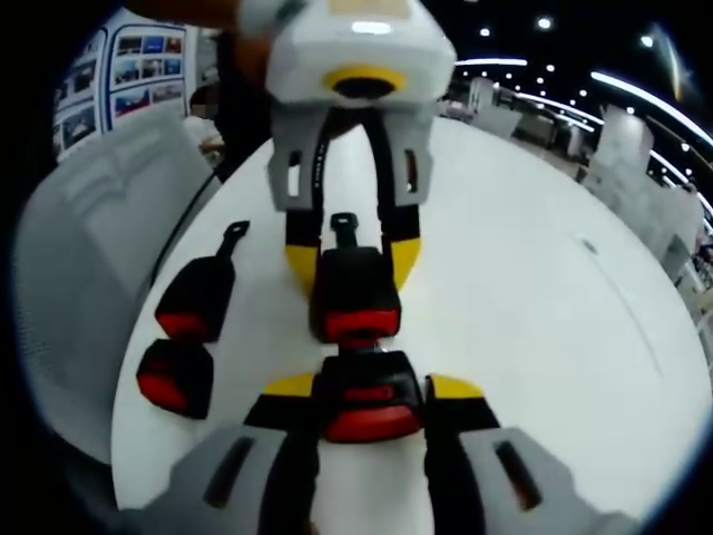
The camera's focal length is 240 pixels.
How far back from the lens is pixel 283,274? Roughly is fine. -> Its depth is about 19 centimeters.
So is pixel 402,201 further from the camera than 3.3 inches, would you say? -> Yes.
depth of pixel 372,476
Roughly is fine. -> Maybe 9 centimeters.
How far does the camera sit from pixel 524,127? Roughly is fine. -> The camera is 346 centimeters from pixel 524,127.
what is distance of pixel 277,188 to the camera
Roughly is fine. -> Roughly 12 centimeters.
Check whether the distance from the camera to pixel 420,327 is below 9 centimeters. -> No.
